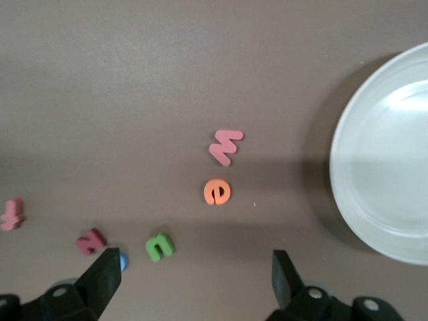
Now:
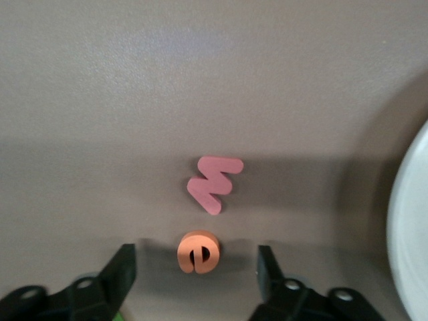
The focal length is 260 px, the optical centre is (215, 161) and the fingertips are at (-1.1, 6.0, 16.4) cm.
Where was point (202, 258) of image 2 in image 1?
[219, 194]
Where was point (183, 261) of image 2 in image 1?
[207, 197]
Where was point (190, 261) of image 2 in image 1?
[212, 196]
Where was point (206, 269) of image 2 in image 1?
[222, 201]
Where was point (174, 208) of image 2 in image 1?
[201, 164]
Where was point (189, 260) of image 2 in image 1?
[211, 196]
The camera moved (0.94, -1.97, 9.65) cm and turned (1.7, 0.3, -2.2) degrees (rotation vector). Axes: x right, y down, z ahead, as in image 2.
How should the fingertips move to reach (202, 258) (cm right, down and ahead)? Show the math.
Match in image 1: (219, 194)
Lens distortion: small
Corrected for the turn = (219, 194) rotated by (-1.7, -0.3, 2.2) degrees = (216, 202)
Parallax in y = 202 - 258 = -56 px
Pixels from centre = 202 - 161 = 41 px
Depth = (focal length * move down - pixels from centre * move ahead) / parallax = (260 * (-1.97) - 41 * 9.65) / (-56) = (-512.2 - 395.65) / (-56) = -907.85 / (-56) = 16.2 cm
Right of the camera = (x - centre x) * depth / focal length = (202 - 215) * 16.2 / 260 = -0.8 cm
Down from the camera = (y - centre y) * depth / focal length = (258 - 161) * 16.2 / 260 = 6.0 cm
From the fingertips = (right, down, depth) - fingertips = (-0.8, 6.0, 16.2) - (-1.1, 6.0, 16.4) = (0.3, 0.0, -0.2) cm
Is that point where the fingertips would close? yes
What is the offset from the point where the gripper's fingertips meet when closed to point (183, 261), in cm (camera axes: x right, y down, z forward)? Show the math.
Match in image 1: (207, 197)
Lens distortion: small
Corrected for the turn = (207, 197) rotated by (-1.7, -0.3, 2.2) degrees = (204, 205)
Parallax in y = 205 - 261 = -56 px
Pixels from centre = 205 - 161 = 44 px
Depth = (focal length * move down - pixels from centre * move ahead) / parallax = (260 * (-1.97) - 44 * 9.65) / (-56) = (-512.2 - 424.6) / (-56) = -936.8 / (-56) = 16.7 cm
Right of the camera = (x - centre x) * depth / focal length = (183 - 215) * 16.7 / 260 = -2.1 cm
Down from the camera = (y - centre y) * depth / focal length = (261 - 161) * 16.7 / 260 = 6.4 cm
From the fingertips = (right, down, depth) - fingertips = (-2.1, 6.4, 16.7) - (-1.1, 6.0, 16.4) = (-1.0, 0.4, 0.3) cm
Is that point where the fingertips would close? yes
